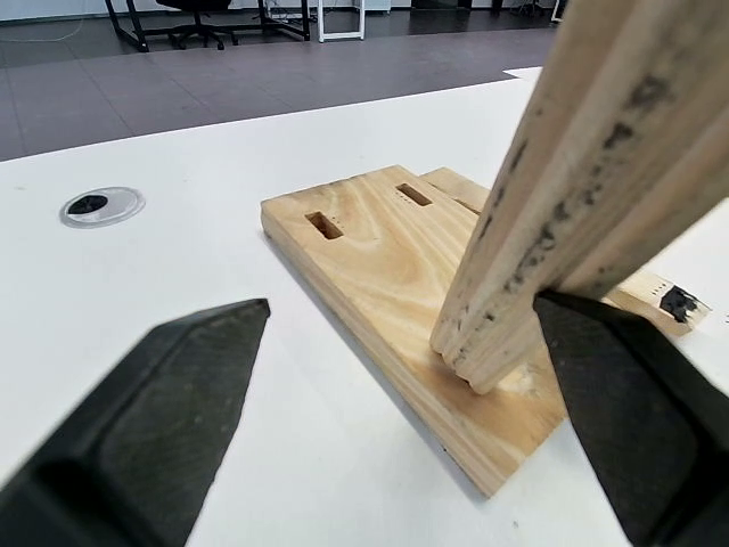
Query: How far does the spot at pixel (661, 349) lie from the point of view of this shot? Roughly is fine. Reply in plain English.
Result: Looks like 0.06 meters.
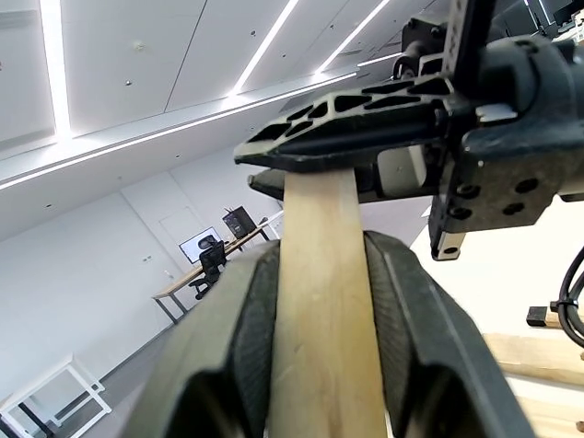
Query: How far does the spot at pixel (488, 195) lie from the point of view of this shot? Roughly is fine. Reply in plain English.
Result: Looks like 0.10 meters.
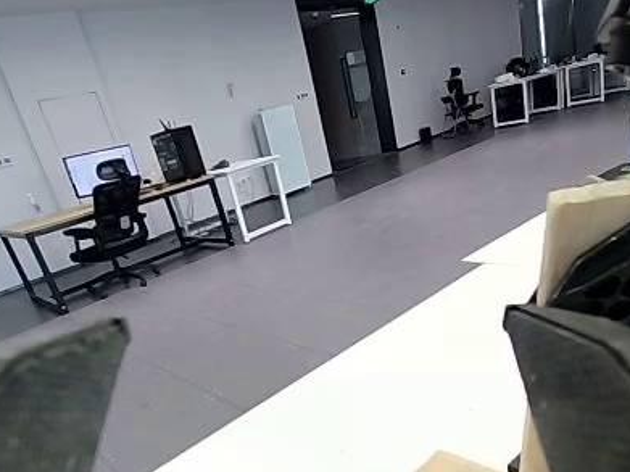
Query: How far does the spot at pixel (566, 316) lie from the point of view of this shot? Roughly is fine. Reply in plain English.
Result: Looks like 0.09 meters.
